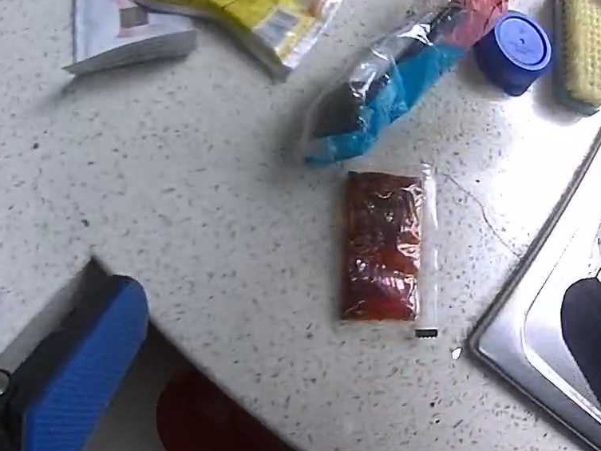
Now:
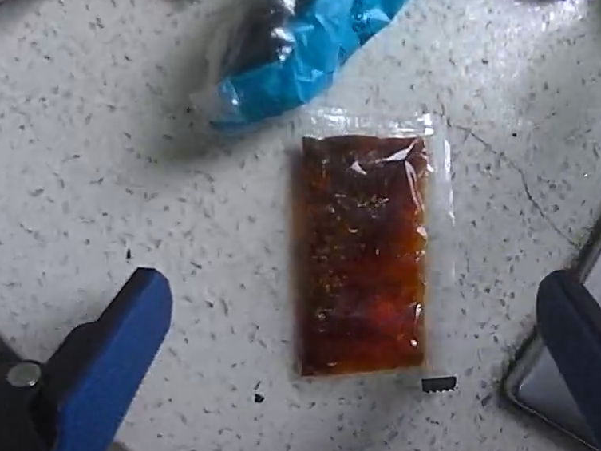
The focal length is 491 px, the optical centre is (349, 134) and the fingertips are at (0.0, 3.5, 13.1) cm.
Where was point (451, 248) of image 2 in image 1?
[435, 248]
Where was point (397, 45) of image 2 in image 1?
[407, 121]
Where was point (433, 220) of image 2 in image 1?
[425, 229]
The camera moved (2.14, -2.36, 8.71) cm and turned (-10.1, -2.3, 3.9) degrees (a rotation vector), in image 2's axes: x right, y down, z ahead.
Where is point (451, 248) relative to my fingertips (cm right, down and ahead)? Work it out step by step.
Match in image 1: (435, 248)
Lens distortion: small
Corrected for the turn = (435, 248) rotated by (10.1, 2.3, -3.9) degrees = (458, 153)
Parallax in y = 153 - 248 = -95 px
Pixels from centre = 153 - 134 = 19 px
Depth = (focal length × move down - pixels from centre × move ahead) / parallax = (491 × (-2.36) - 19 × 8.71) / (-95) = (-1158.76 - 165.49) / (-95) = -1324.25 / (-95) = 13.9 cm
Right of the camera ≈ 3.0 cm
Down from the camera ≈ 3.4 cm
From the fingertips = (right, down, depth) - fingertips = (3.0, 3.4, 13.9) - (0.0, 3.5, 13.1) = (3.0, -0.1, 0.8) cm
Between the fingers? maybe
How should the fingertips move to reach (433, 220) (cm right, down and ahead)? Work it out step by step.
Match in image 1: (425, 229)
Lens distortion: small
Corrected for the turn = (425, 229) rotated by (10.1, 2.3, -3.9) degrees = (447, 136)
Parallax in y = 136 - 220 = -84 px
Pixels from centre = 136 - 134 = 2 px
Depth = (focal length × move down - pixels from centre × move ahead) / parallax = (491 × (-2.36) - 2 × 8.71) / (-84) = (-1158.76 - 17.42) / (-84) = -1176.18 / (-84) = 14.0 cm
Right of the camera = (x - centre x) × depth / focal length = (433 - 349) × 14.0 / 491 = 2.4 cm
Down from the camera = (y - centre y) × depth / focal length = (220 - 134) × 14.0 / 491 = 2.5 cm
From the fingertips = (right, down, depth) - fingertips = (2.4, 2.5, 14.0) - (0.0, 3.5, 13.1) = (2.4, -1.0, 0.9) cm
Between the fingers? maybe
